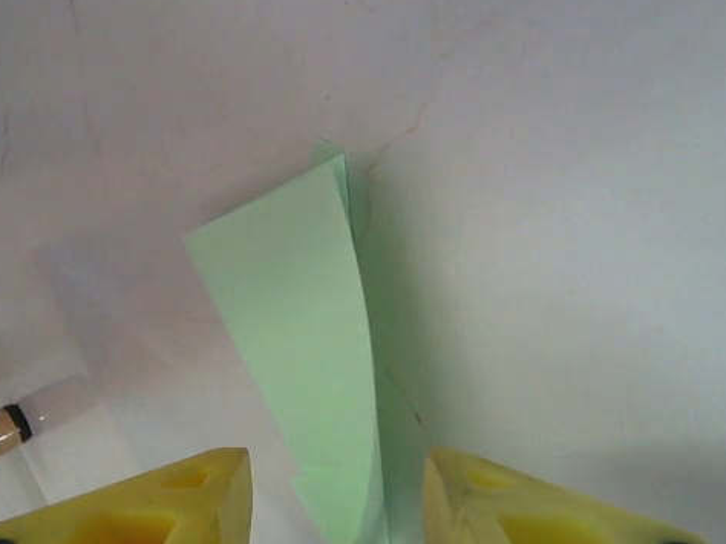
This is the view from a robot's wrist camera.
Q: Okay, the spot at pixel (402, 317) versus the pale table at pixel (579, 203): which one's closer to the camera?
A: The pale table at pixel (579, 203)
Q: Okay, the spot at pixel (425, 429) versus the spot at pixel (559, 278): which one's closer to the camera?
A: The spot at pixel (559, 278)
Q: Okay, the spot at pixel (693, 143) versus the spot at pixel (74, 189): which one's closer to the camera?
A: The spot at pixel (693, 143)
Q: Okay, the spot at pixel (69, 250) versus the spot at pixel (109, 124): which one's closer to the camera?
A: The spot at pixel (109, 124)
